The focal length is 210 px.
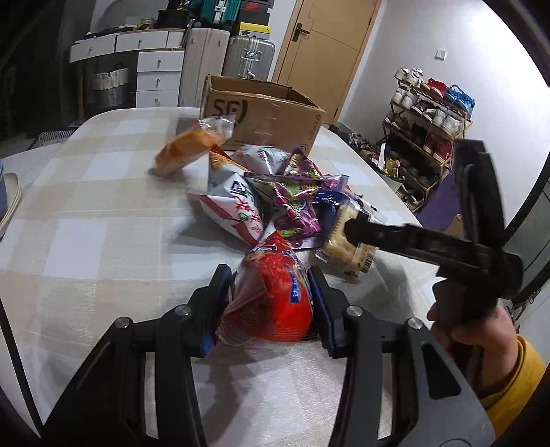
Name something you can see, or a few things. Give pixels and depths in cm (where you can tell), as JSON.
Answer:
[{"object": "red bag", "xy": [278, 296], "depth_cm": 7.4}, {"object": "white-red bag", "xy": [233, 210]}]

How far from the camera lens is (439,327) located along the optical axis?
11.6 cm

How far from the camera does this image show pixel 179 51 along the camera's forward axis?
45.50 inches

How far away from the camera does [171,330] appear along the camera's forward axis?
62mm

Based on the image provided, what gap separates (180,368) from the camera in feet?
0.16

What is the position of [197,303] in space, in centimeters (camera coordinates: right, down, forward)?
(-3.1, 3.7, 8.2)

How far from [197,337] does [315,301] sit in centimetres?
5.2

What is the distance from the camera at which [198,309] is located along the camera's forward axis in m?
0.08

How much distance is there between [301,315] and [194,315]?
0.04 meters

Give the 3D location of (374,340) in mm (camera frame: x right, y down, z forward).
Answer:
(35, 42, 57)

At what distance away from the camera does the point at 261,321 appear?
0.243 ft

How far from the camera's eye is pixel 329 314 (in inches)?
3.01

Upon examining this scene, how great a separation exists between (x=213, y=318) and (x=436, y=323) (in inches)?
6.81

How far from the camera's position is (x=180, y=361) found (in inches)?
1.99
